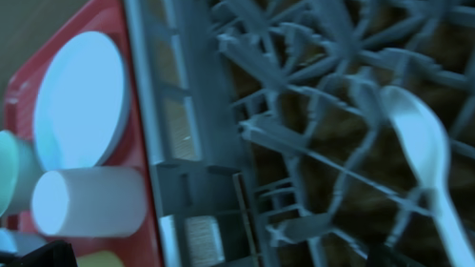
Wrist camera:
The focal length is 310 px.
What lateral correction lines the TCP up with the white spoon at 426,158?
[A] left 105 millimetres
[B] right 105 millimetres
B
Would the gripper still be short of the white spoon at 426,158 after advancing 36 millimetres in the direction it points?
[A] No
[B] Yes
B
